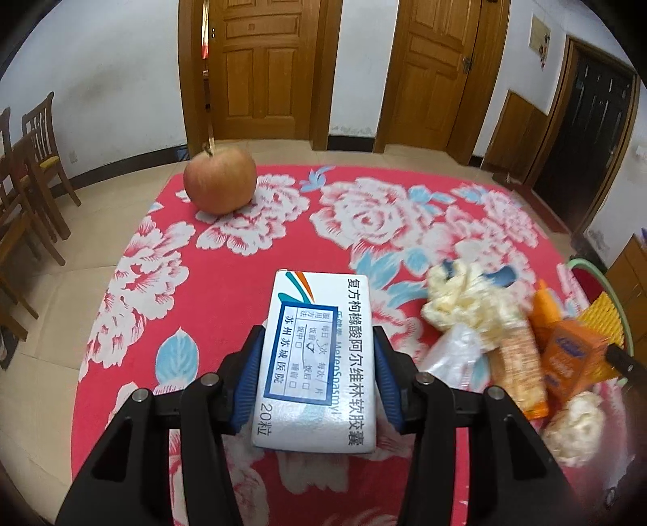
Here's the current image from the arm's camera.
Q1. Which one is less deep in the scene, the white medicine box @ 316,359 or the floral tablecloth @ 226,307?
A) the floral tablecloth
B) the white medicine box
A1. B

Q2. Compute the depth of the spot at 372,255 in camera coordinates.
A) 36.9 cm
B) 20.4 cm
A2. B

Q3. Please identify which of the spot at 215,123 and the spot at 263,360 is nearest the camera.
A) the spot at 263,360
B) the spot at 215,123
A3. A

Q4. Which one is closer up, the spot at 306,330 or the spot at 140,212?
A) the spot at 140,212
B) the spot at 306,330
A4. B

